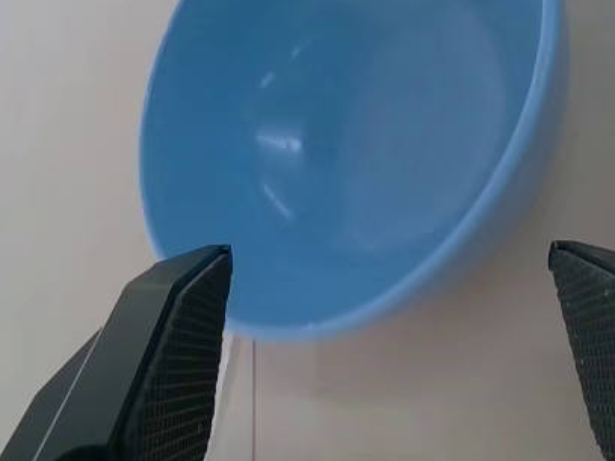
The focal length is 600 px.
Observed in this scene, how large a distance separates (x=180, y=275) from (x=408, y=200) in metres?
0.122

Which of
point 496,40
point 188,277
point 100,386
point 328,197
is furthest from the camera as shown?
point 328,197

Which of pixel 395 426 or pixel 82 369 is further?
pixel 395 426

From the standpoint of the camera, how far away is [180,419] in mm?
75

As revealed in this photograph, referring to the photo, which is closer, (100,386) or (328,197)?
(100,386)

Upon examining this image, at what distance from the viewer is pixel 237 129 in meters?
0.225

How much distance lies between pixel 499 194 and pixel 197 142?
0.426 feet

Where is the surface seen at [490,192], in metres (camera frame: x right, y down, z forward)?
(0.036, -0.008, 0.117)

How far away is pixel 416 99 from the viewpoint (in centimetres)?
20.0

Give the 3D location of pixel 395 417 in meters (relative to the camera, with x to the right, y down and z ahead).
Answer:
(0.027, 0.059, 0.187)

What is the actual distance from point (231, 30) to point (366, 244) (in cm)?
9.5

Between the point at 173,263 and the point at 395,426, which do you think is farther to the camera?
the point at 395,426

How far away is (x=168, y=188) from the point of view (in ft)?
0.671

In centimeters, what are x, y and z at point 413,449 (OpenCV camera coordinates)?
(3.2, 6.6, 18.1)

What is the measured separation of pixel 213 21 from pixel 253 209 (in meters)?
0.071

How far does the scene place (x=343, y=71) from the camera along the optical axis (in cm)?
22.1

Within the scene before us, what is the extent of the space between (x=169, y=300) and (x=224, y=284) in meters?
0.022

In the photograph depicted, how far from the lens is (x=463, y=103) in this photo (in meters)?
0.185

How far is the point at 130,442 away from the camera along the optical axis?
0.204 feet

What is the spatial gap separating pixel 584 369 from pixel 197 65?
0.570 feet

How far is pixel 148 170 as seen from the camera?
0.204 m

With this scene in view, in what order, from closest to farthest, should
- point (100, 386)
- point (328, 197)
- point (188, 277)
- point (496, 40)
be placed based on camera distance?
point (100, 386) → point (188, 277) → point (496, 40) → point (328, 197)

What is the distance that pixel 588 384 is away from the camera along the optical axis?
0.293 feet
